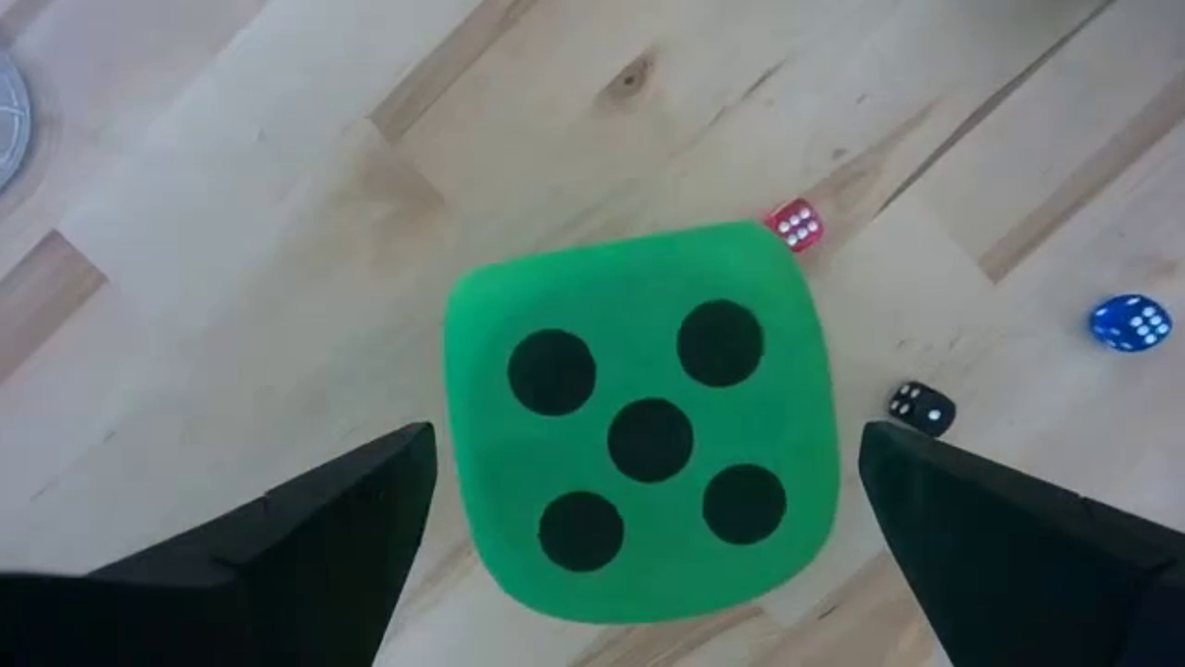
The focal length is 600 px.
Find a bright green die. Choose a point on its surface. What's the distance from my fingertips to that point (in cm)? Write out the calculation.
Where the fingertips would meet: at (653, 444), depth ≈ 11.0 cm
Bright green die: at (639, 427), depth ≈ 11.7 cm
Forward = object depth - fingertip depth = 11.7 - 11.0 = 0.7 cm
Right of the fingertips ≈ -0.2 cm
Down from the fingertips ≈ -0.2 cm
Straight-line distance = sqrt(forward^2 + right^2 + down^2) = sqrt(0.7^2 + (-0.2)^2 + (-0.2)^2) = 0.8 cm
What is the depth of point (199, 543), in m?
0.06
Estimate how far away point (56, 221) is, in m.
0.19
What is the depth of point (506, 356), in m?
0.12
